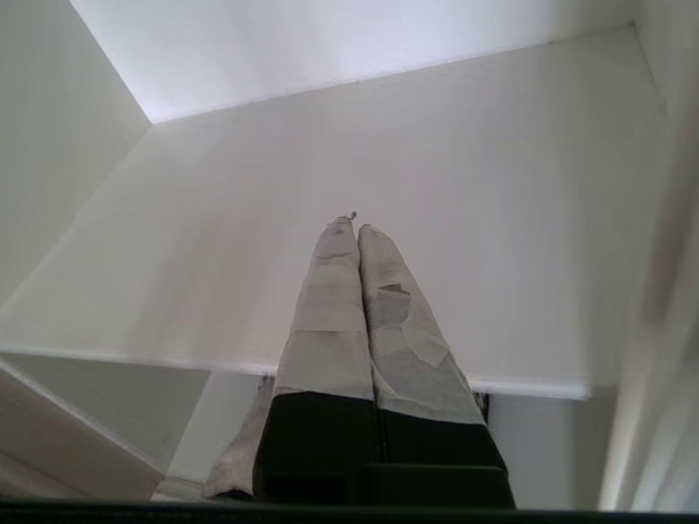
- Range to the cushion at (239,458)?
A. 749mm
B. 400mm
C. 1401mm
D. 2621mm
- A. 749mm
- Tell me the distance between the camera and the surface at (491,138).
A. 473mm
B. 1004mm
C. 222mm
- A. 473mm
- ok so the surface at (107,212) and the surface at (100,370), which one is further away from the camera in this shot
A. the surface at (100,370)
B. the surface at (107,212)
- A. the surface at (100,370)
